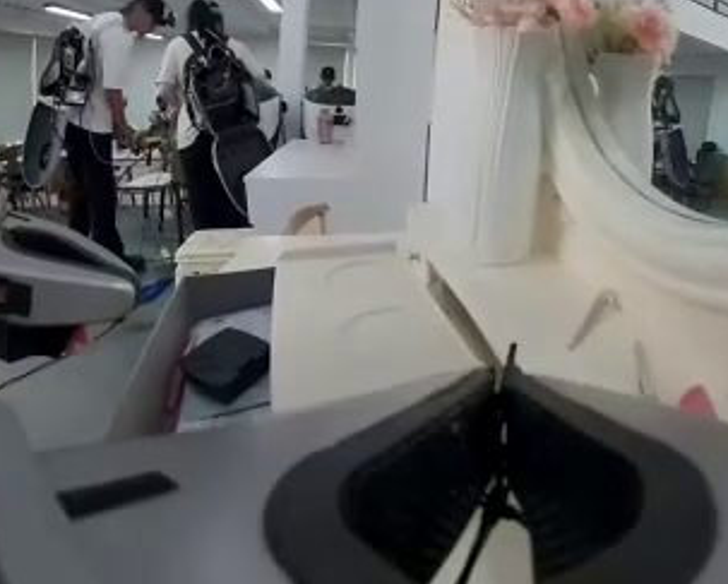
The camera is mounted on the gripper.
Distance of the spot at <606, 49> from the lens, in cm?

26.1 cm

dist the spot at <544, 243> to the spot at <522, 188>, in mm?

75 mm

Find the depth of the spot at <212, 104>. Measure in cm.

160.3 cm

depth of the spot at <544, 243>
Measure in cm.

34.9 cm

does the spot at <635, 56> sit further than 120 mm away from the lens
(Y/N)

Y

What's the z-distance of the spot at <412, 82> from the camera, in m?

1.029 m

